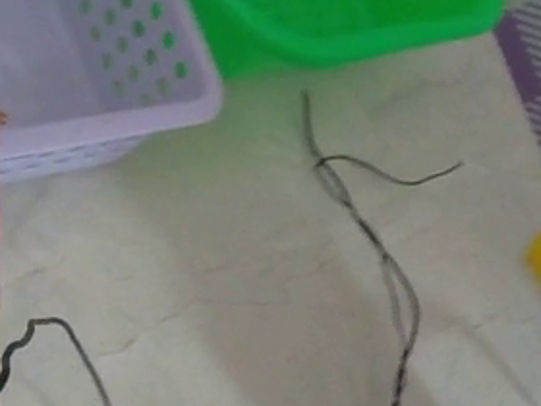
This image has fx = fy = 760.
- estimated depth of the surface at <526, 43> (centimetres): 74.8
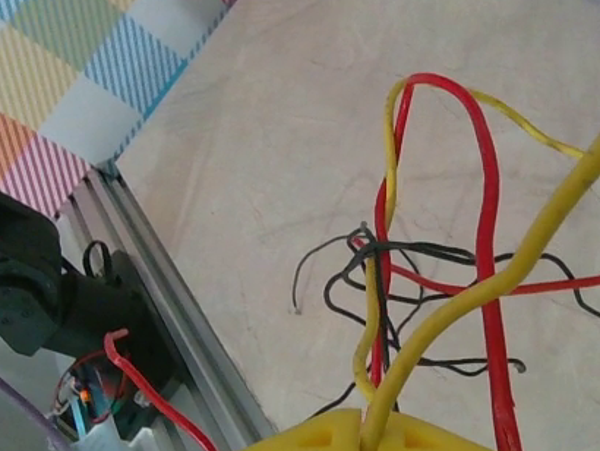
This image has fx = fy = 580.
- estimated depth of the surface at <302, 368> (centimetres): 35.0
